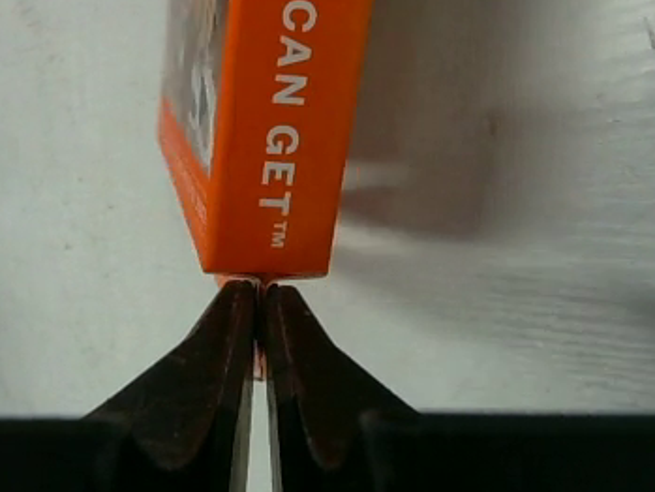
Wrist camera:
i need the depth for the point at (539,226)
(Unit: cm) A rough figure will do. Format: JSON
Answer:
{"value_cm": 17}
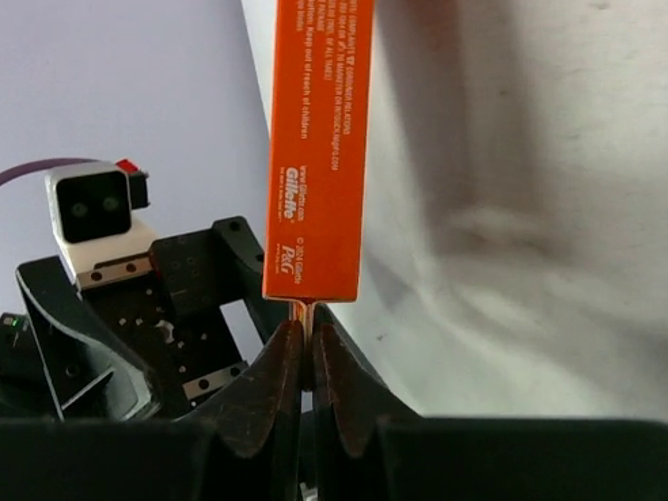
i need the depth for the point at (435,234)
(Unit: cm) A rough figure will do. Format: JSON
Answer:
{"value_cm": 22}
